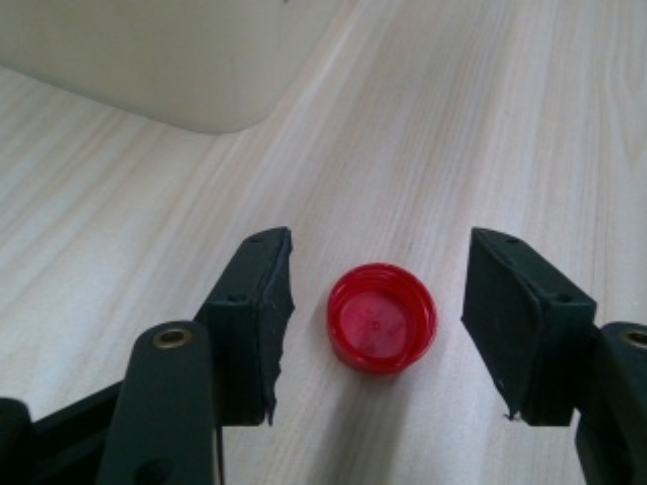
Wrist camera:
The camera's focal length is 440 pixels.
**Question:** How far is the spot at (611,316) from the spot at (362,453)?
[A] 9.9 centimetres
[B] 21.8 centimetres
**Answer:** [A] 9.9 centimetres

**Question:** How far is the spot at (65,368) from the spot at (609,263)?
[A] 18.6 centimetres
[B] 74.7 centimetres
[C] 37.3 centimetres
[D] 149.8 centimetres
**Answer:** [A] 18.6 centimetres

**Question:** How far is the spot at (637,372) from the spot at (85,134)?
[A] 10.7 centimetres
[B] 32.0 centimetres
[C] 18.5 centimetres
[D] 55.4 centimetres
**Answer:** [C] 18.5 centimetres

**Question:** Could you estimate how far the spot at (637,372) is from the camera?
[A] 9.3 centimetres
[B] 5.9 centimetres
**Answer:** [B] 5.9 centimetres

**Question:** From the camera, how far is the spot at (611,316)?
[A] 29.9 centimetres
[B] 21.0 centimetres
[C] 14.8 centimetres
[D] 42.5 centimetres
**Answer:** [C] 14.8 centimetres

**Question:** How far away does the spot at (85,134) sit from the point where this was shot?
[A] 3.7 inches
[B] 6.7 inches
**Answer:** [B] 6.7 inches

